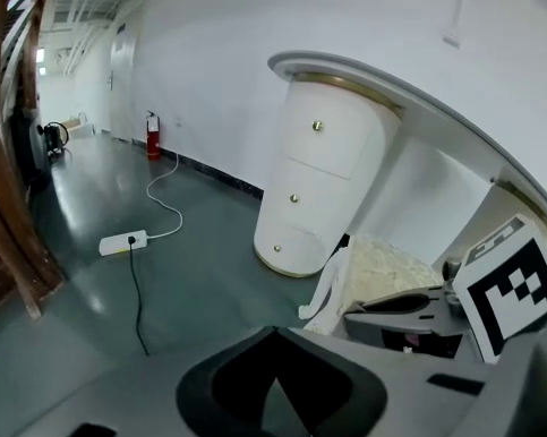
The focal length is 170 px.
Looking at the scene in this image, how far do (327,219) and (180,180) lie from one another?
1.215m

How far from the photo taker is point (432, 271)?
11.43 inches

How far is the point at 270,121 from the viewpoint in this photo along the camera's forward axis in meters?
1.024

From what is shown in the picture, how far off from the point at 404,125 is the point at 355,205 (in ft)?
1.774

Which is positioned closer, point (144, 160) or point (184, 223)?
point (184, 223)

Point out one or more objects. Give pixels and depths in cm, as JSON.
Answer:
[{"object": "white power strip", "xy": [124, 243], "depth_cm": 64.0}, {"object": "red fire extinguisher", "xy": [153, 137], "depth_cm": 147.7}, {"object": "cushion", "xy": [384, 273], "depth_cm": 24.2}]

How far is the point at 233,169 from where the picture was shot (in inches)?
50.80

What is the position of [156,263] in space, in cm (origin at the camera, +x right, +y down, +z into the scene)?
(-50.2, 17.9, 63.3)

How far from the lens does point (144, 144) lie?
180.5cm

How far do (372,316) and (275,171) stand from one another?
1.747ft

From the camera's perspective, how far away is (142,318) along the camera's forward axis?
0.434 metres

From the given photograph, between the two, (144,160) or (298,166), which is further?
(144,160)

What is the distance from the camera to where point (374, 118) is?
39.3 centimetres

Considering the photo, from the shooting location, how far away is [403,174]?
751 millimetres

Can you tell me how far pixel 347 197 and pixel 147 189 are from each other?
128.4 cm

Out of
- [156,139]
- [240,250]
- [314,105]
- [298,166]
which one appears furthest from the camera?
[156,139]

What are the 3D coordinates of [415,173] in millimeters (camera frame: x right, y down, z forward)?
(706, -247, 719)

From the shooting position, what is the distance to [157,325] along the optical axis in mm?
435
